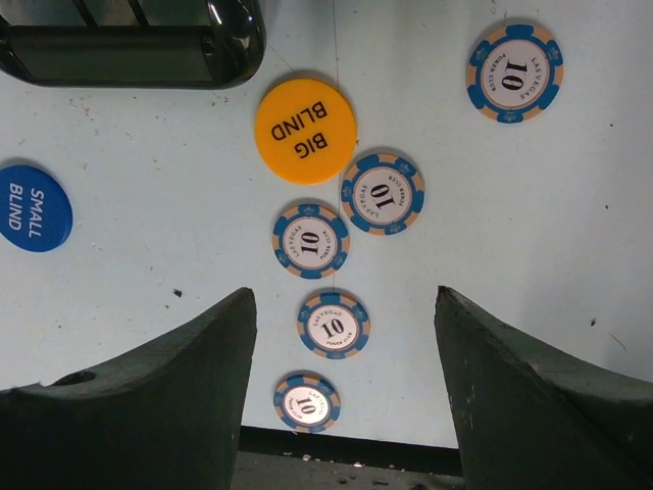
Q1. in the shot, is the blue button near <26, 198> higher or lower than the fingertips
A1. In the shot, the blue button near <26, 198> appears higher than the fingertips.

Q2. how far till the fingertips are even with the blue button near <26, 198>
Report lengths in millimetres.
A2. About 90 mm, forward only.

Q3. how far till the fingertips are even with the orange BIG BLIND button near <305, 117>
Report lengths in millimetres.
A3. About 93 mm, forward only.

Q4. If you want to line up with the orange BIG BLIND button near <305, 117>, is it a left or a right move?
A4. Left for the orange BIG BLIND button near <305, 117>.

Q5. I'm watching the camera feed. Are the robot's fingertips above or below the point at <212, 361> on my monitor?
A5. The robot's fingertips appear above the point at <212, 361> in the picture.

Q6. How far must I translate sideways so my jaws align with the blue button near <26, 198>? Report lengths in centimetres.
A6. 17.6 cm to the left to line up with the blue button near <26, 198>.

